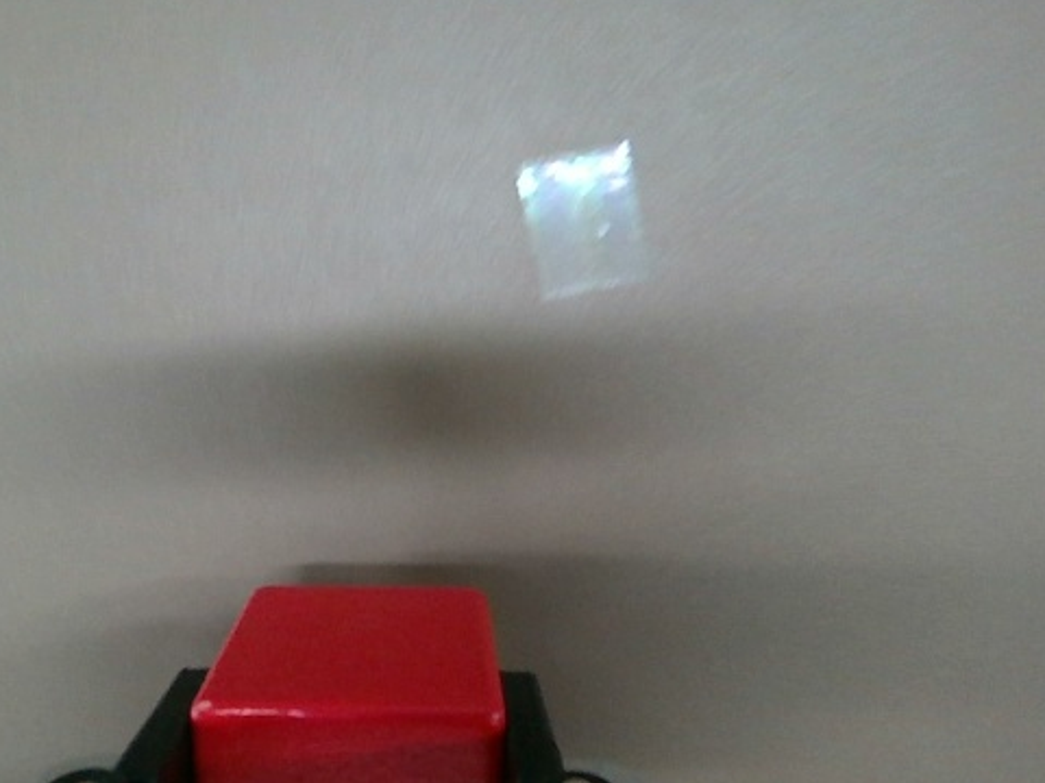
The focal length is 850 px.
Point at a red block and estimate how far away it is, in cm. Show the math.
Location: (349, 718)
Edges: (194, 748), (501, 748)
Size in pixels = 501 - 194 = 307 px
Actual size ~ 4.8 cm
Distance = focal length * actual size / size in pixels = 850 * 4.8 / 307 = 13.3 cm
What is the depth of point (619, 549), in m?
0.187
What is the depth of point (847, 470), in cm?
18.1
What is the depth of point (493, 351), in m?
0.183
